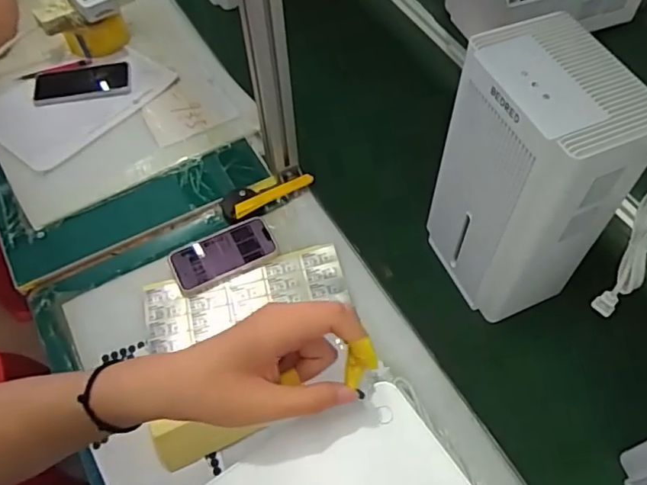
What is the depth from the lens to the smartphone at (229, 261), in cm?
81.6
